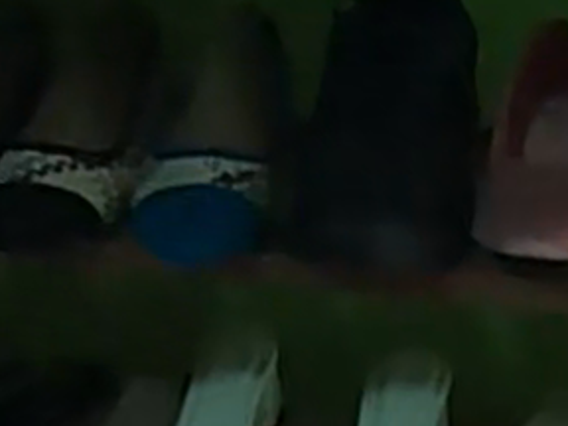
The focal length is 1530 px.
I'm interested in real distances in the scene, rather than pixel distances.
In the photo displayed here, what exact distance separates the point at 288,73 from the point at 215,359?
238mm

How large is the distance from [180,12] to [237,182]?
0.218 metres

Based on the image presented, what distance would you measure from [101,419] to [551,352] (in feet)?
1.207

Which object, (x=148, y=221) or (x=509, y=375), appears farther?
(x=509, y=375)

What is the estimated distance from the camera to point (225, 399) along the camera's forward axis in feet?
3.462

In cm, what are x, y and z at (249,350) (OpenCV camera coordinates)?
(-2.5, 9.9, 109.5)

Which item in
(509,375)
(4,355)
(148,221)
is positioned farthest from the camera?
(509,375)

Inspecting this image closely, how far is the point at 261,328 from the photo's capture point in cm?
109.8

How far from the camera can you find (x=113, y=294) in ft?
3.683

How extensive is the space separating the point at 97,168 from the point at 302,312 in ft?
0.964

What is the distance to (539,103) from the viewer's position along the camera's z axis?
92.4cm

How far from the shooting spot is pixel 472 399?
1213mm

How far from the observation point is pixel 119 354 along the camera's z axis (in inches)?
44.53

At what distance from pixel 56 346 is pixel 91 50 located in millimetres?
248

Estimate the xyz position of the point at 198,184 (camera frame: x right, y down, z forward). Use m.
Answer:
(-0.046, -0.015, 0.826)

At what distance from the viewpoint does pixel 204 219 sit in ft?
2.687

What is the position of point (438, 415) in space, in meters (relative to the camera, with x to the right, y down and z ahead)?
(0.102, 0.134, 1.003)

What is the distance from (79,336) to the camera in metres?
1.123

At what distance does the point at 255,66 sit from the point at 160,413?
292 millimetres

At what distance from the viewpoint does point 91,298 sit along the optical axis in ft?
3.686

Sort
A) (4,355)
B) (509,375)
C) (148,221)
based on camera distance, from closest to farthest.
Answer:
(148,221) → (4,355) → (509,375)

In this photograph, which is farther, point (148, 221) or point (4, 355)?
point (4, 355)
